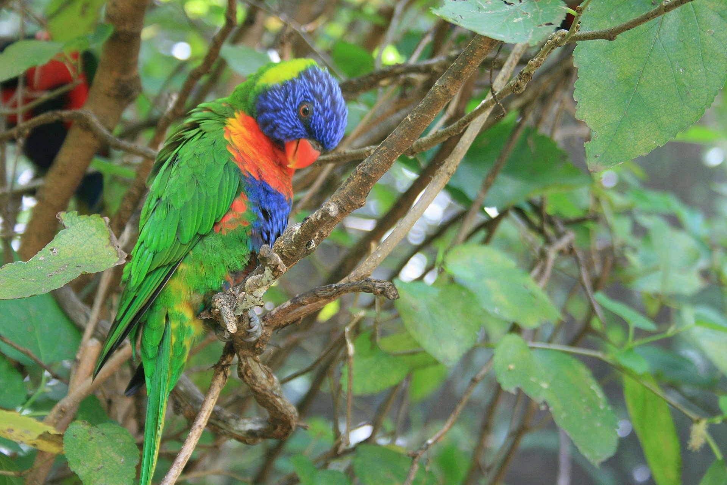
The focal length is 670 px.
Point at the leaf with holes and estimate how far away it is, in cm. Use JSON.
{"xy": [500, 285], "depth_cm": 36.6}
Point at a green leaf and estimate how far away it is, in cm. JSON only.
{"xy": [518, 170], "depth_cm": 43.4}
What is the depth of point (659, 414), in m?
0.375
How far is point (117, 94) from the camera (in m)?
0.412
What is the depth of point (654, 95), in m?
0.264
